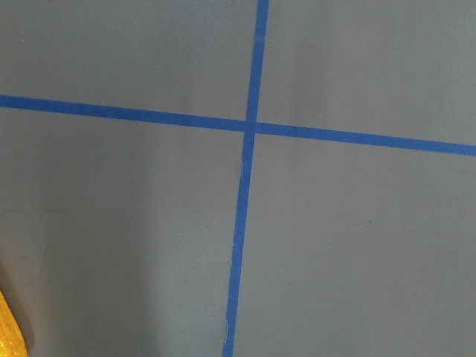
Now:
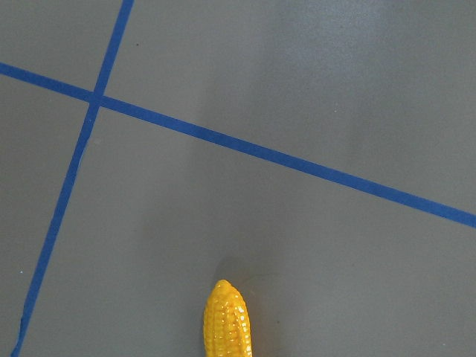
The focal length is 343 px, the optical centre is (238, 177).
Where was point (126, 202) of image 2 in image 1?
out of view
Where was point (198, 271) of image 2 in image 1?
out of view
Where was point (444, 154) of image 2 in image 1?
[137, 63]
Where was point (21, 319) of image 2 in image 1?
out of view
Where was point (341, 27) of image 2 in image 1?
out of view
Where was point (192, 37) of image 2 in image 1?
out of view
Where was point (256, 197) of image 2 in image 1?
out of view
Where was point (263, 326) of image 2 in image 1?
[11, 266]
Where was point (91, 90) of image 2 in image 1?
out of view
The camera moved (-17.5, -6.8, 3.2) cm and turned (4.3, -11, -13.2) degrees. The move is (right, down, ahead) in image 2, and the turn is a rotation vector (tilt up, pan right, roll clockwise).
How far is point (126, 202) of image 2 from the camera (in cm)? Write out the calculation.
Same point in image 1: out of view, so can't triangulate
Depth ≈ 30.7 cm
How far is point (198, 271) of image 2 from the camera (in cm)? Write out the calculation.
Same point in image 1: out of view, so can't triangulate
Depth ≈ 30.1 cm
